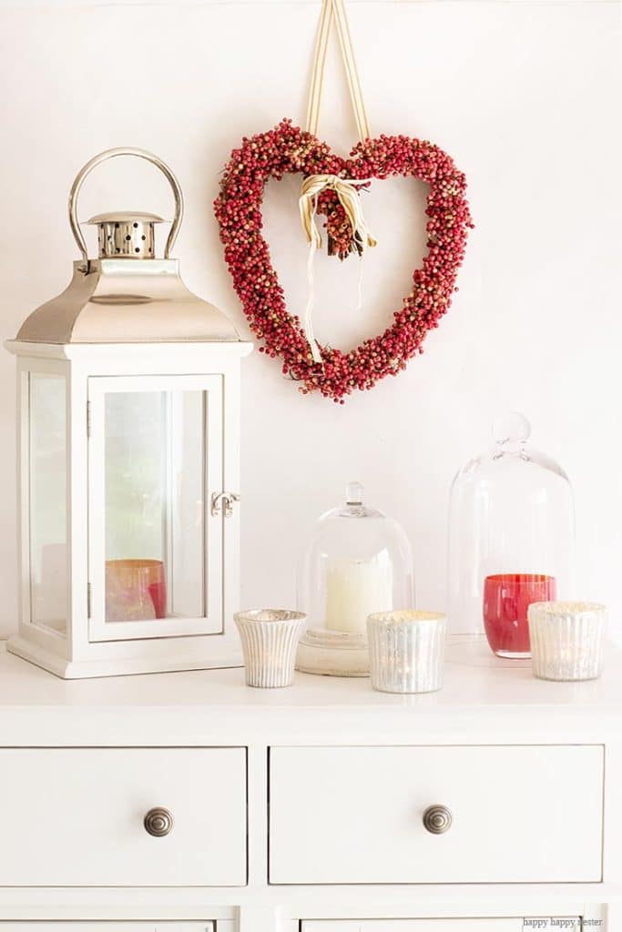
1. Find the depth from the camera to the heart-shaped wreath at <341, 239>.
Approx. 201.7 cm.
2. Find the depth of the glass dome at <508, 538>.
Approx. 201.9 cm.
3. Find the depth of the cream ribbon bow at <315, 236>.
Approx. 199.8 cm.
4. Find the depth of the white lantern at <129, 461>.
Approx. 184.7 cm.
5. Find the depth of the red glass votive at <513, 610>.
Approx. 190.9 cm.
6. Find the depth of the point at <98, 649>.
Approx. 183.8 cm.
